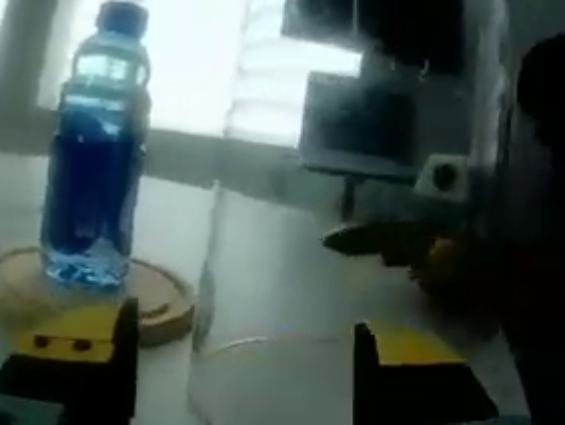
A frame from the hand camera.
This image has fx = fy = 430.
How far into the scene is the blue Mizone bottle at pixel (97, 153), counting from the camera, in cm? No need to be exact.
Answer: About 27 centimetres from the camera.
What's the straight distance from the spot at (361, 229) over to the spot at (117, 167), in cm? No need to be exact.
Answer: That's roughly 19 centimetres.
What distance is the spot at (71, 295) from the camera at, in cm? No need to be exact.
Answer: I'd say 27 centimetres.
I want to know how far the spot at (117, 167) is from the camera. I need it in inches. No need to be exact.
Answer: Around 11 inches.
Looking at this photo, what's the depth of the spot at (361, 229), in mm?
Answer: About 147 millimetres from the camera.
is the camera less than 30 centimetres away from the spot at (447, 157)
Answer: Yes.
